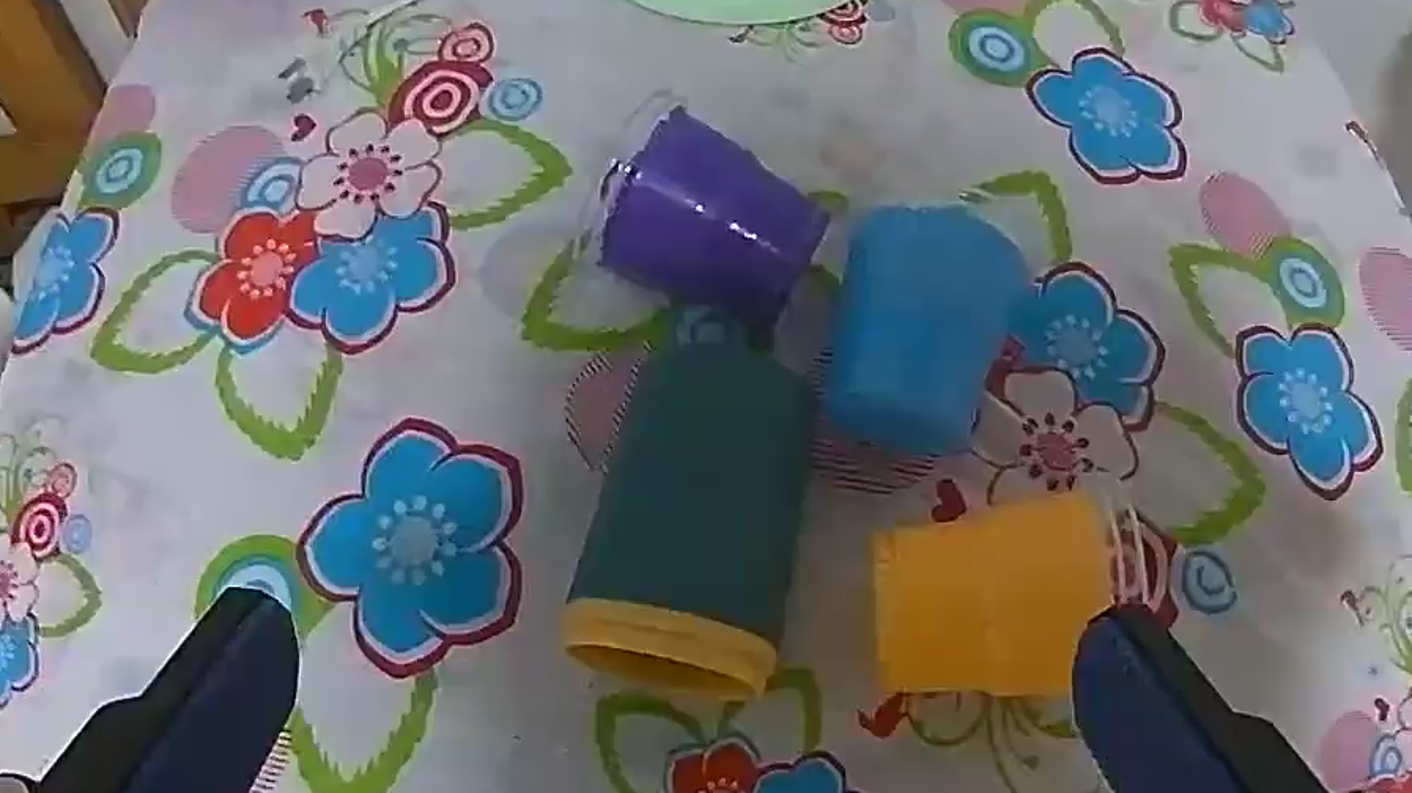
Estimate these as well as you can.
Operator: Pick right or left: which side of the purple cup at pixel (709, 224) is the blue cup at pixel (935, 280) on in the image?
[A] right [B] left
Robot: [A] right
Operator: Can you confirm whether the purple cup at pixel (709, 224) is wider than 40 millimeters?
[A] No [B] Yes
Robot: [B] Yes
